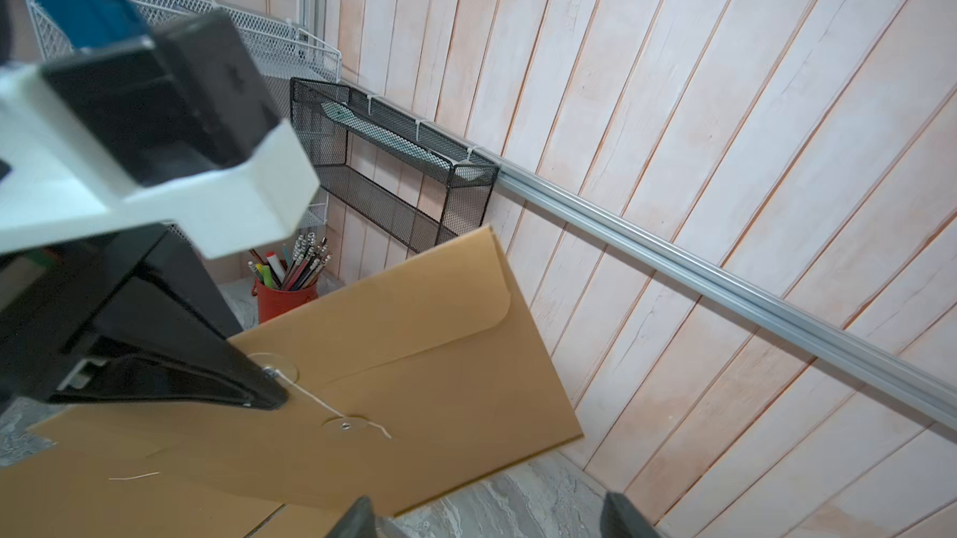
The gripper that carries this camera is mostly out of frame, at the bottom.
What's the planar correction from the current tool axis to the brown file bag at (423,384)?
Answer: Left by 3.7 centimetres / down by 2.6 centimetres
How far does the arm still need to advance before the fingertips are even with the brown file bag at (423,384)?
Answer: Approximately 8.7 centimetres
